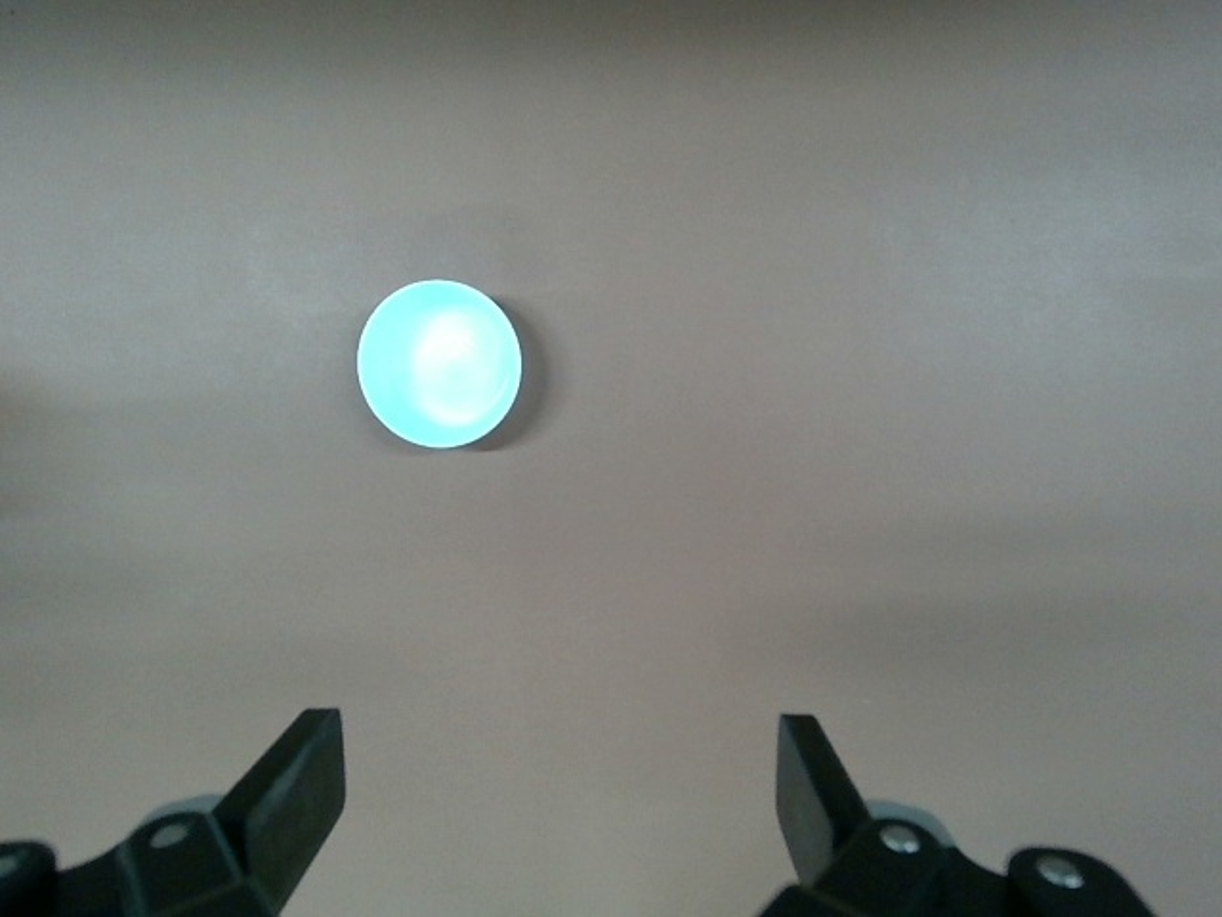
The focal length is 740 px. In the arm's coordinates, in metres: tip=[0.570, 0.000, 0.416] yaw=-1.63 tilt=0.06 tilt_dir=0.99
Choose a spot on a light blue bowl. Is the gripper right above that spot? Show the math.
Light blue bowl: pixel (440, 354)
Spot straight below the gripper: (626, 492)
Offset right in the image ~ -0.140 m
Offset up in the image ~ 0.109 m
Image right, in the arm's axes = (cos(yaw), sin(yaw)) = (cos(-1.63), sin(-1.63)) = (-0.059, -0.998)
Image up, in the arm's axes = (-sin(yaw), cos(yaw)) = (0.998, -0.059)
Move = offset right * image right + offset up * image up = -0.140 * (-0.059, -0.998) + 0.109 * (0.998, -0.059) = (0.117, 0.133) m
Target = tip + move = (0.570, 0.000) + (0.117, 0.133) = (0.687, 0.133) m
Distance to move = sqrt(0.117**2 + 0.133**2) = 0.177 m
Lined up (within 0.02 m)? 0.177 >= 0.02, so no
